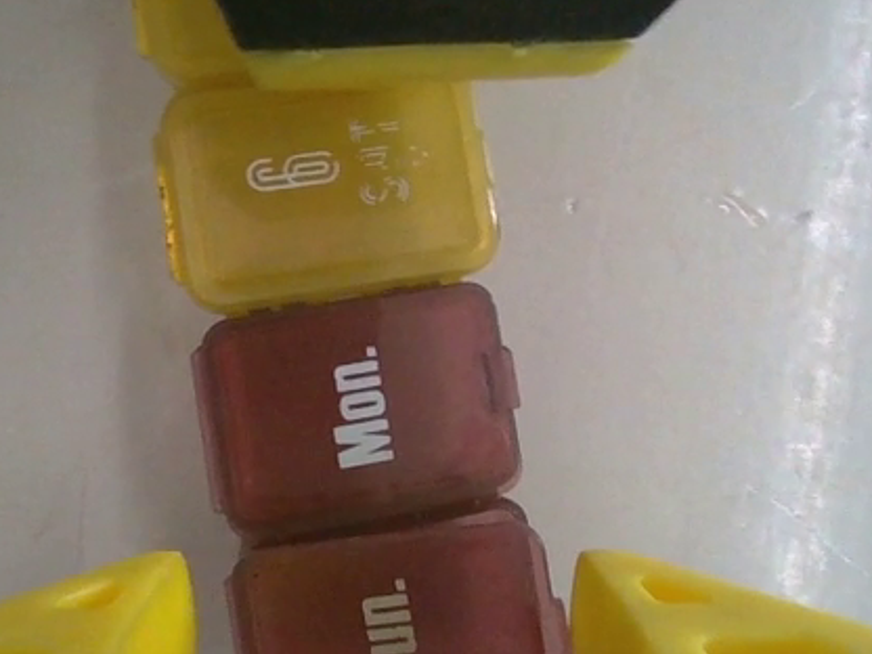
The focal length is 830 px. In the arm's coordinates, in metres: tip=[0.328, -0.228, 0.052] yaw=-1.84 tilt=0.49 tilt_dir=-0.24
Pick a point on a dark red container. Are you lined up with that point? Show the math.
Dark red container: at (351, 413)
Where the gripper would land: (382, 575)
Gap right in the picture ≈ -0.004 m
Gap up in the picture ≈ 0.019 m
Picture right, in the arm's axes = (cos(yaw), sin(yaw)) = (cos(-1.84), sin(-1.84)) = (-0.266, -0.964)
Picture up, in the arm's axes = (-sin(yaw), cos(yaw)) = (0.964, -0.266)
Move = gap right × picture right + gap up × picture up = -0.004 × (-0.266, -0.964) + 0.019 × (0.964, -0.266) = (0.019, -0.001) m
Target = tip + move = (0.328, -0.228) + (0.019, -0.001) = (0.347, -0.229) m
Distance to move = √(0.019² + (-0.001)²) = 0.019 m
Lined up (within 0.02 m)? 0.019 < 0.02, so yes
